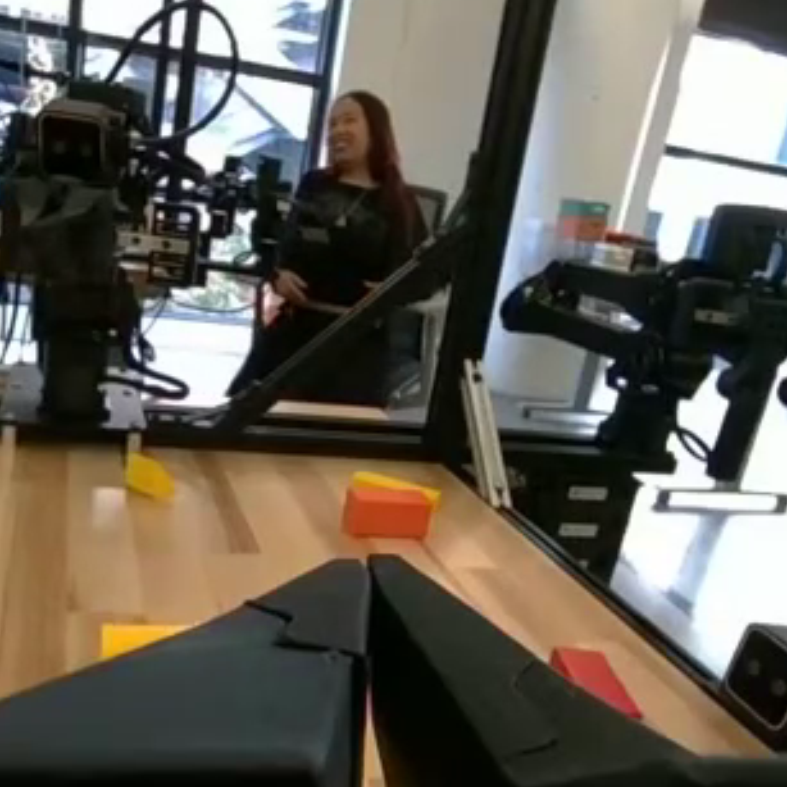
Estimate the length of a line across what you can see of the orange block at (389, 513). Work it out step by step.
Actual span ≈ 6.7 cm
Edges: (344, 508), (428, 518)
Span in the image = sqrt((428 - 344)^2 + (518 - 508)^2) = 85 px
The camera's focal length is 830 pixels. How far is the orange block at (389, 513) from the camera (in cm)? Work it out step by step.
Distance from the camera = focal length * actual span / span in the image = 830 * 6.7 / 85 = 65.4 cm
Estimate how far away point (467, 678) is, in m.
0.070
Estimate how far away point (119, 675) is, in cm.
6.4
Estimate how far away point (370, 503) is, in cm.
64.1
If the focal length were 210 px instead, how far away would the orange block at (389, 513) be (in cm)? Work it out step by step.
Distance from the camera = focal length * actual span / span in the image = 210 * 6.7 / 85 = 16.6 cm
